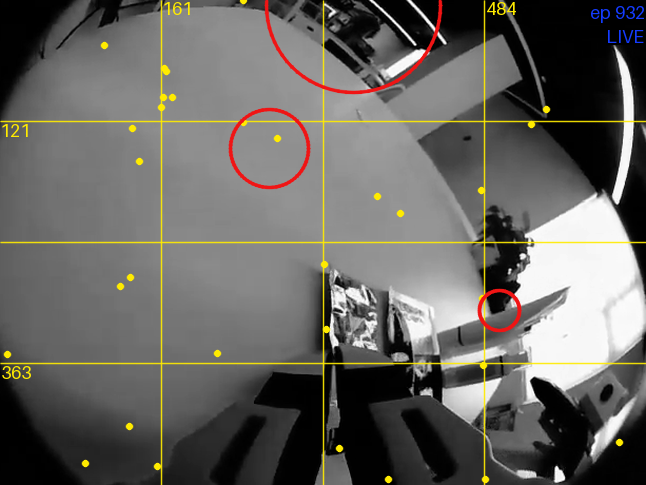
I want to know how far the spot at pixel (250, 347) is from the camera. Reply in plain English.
The spot at pixel (250, 347) sits about 9.8 centimeters away.
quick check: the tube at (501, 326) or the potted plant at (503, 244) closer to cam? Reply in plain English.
Closer: the tube
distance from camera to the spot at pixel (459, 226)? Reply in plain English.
The depth is 84.2 centimeters.
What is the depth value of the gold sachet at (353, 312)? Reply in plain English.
14.3 centimeters from the camera.
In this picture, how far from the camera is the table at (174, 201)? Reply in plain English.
9.9 centimeters, roughly.
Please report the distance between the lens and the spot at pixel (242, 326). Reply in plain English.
It's 10.1 centimeters away.
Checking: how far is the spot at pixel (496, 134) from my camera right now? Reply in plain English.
Maybe 218.2 centimeters.
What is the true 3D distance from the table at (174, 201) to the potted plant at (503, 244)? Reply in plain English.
Approximately 108.1 centimeters.
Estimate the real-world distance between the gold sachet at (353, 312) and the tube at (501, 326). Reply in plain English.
Around 19.5 centimeters.
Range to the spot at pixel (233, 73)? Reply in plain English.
The spot at pixel (233, 73) sits about 17.9 centimeters away.
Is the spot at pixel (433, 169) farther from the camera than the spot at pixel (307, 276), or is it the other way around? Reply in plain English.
Probably the spot at pixel (433, 169).
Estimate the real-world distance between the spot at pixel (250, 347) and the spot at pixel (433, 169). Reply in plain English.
My estimate is 114.4 centimeters.
